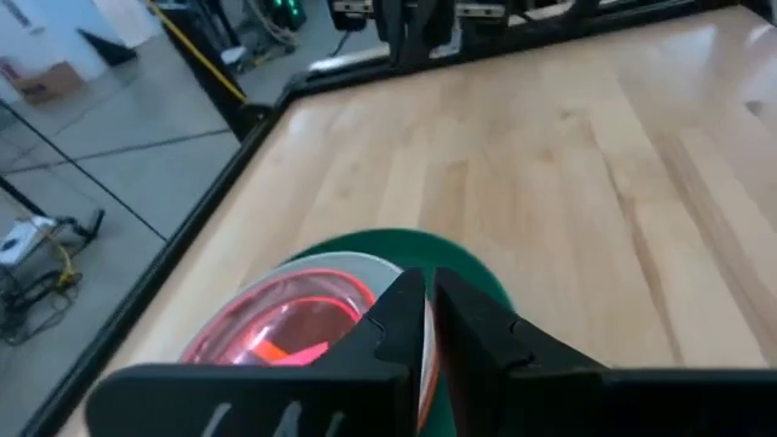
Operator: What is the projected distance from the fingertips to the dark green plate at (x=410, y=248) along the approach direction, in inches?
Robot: Approx. 8.2 inches.
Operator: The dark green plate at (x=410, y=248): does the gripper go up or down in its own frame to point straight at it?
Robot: Down.
